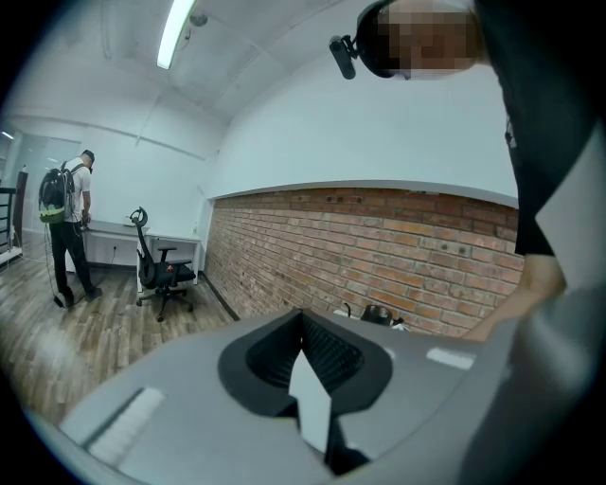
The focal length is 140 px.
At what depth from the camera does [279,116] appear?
3.537 ft

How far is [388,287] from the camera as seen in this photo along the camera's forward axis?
0.593m

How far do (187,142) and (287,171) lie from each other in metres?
2.382

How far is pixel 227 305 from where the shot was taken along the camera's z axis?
154.5 cm

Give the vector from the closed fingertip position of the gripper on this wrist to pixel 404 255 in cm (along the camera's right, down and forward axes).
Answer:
(45.9, 0.6, 45.6)

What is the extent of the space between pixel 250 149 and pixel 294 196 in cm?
88.7

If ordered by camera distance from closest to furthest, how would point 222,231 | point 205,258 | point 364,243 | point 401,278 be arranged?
1. point 401,278
2. point 364,243
3. point 222,231
4. point 205,258

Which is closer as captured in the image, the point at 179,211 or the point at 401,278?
the point at 401,278

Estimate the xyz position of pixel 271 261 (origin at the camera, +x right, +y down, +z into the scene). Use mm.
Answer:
(-242, 156, 1114)

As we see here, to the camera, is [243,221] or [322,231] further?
[243,221]

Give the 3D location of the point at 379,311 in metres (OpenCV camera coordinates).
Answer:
(0.299, 0.266, 0.482)

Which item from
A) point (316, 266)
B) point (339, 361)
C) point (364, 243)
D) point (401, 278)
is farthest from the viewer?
point (316, 266)

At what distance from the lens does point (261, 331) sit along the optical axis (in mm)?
73

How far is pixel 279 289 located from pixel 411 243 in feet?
2.884

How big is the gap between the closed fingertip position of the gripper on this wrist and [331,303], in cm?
73.2

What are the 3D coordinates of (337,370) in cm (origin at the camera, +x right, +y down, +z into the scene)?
(2.1, 7.5, 6.6)

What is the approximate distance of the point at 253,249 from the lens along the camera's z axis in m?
1.298

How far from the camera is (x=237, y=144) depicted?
5.363 ft

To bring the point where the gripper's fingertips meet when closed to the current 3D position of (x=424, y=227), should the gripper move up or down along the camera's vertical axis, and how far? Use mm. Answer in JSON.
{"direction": "up", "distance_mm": 118}

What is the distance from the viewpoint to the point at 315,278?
0.848 metres

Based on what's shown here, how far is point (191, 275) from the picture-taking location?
1321 mm

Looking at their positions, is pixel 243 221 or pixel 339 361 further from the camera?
pixel 243 221

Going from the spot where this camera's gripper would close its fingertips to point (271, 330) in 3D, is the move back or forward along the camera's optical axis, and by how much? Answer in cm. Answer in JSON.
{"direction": "back", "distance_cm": 3.6}

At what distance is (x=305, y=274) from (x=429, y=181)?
0.802 meters

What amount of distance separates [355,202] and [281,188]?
53.2cm

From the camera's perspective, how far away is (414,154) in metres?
0.444

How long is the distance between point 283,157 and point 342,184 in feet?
1.735
